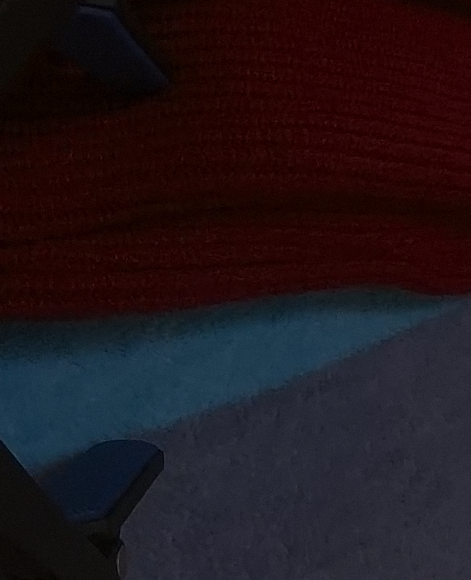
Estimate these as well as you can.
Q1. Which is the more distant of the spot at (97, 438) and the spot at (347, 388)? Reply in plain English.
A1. The spot at (347, 388) lies farther out.

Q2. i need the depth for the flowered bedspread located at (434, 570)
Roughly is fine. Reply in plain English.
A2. Roughly 206 mm.

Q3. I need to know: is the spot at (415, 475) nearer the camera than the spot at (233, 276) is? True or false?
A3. false

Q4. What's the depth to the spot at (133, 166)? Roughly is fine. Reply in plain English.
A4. I'd say 139 mm.

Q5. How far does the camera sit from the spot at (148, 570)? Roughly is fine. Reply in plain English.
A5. Depth: 163 mm.

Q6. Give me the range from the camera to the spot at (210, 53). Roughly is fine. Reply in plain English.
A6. Around 146 mm.

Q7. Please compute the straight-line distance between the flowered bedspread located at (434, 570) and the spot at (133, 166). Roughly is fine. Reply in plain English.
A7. About 173 mm apart.

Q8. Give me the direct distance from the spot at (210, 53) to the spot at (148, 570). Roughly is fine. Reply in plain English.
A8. About 137 mm.

